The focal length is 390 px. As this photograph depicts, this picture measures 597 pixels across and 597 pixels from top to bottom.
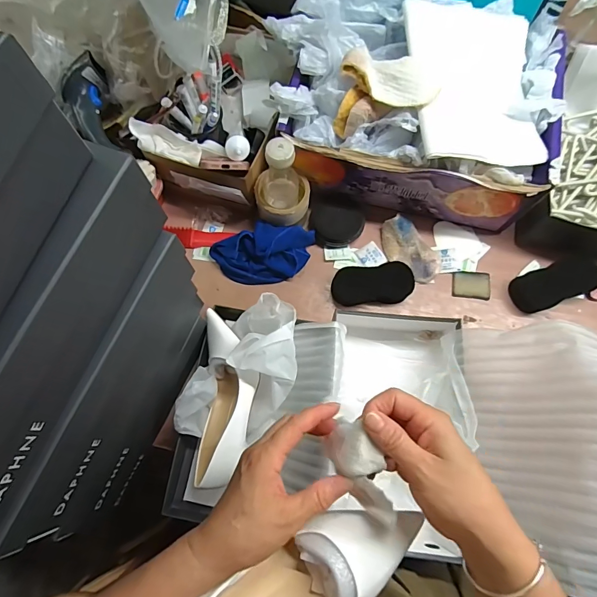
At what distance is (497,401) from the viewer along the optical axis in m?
0.486

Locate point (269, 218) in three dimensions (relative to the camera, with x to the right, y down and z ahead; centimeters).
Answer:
(-4.9, -13.4, 64.3)

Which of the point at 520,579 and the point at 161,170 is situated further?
the point at 161,170

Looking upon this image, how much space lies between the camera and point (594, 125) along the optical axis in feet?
2.268

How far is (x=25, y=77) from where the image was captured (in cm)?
21.1

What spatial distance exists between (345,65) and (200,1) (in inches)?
8.14

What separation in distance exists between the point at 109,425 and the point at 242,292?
0.308 m

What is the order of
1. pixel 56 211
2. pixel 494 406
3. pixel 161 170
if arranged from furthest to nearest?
pixel 161 170 > pixel 494 406 > pixel 56 211

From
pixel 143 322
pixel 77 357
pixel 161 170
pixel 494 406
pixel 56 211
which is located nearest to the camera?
pixel 56 211

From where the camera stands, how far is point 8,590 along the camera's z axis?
3.592 ft

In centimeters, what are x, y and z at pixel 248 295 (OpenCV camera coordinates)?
(-8.6, -0.5, 65.2)

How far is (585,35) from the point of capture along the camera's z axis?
67.6 cm

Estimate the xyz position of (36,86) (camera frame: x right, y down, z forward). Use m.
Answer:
(-0.153, -0.124, 0.218)

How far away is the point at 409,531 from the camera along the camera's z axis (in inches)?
12.69

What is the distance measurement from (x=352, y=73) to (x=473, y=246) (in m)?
0.345

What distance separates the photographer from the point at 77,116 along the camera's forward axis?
1.972 feet

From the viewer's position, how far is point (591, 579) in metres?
0.376

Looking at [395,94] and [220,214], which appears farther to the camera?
[220,214]

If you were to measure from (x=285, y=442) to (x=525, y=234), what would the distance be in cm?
56.2

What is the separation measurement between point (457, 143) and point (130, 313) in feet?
1.548

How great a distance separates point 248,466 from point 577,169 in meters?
0.709

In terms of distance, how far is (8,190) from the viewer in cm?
22.1

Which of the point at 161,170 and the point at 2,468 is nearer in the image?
the point at 2,468
